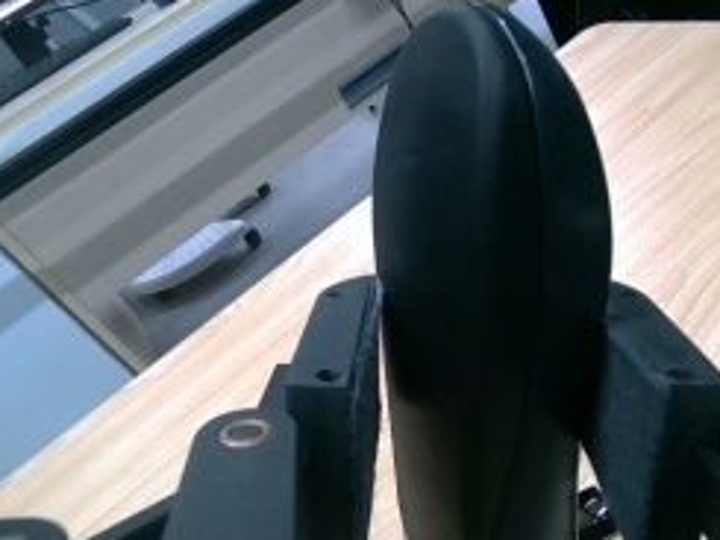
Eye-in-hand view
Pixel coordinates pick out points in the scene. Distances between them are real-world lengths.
distance from the spot at pixel (154, 51) to the spot at pixel (139, 233) is roughly 456 mm
In the comparison between the spot at pixel (712, 151) and the spot at pixel (139, 233), the closer to the camera is the spot at pixel (712, 151).
Given the spot at pixel (365, 159) and the spot at pixel (154, 51), the farther one from the lens is the spot at pixel (365, 159).
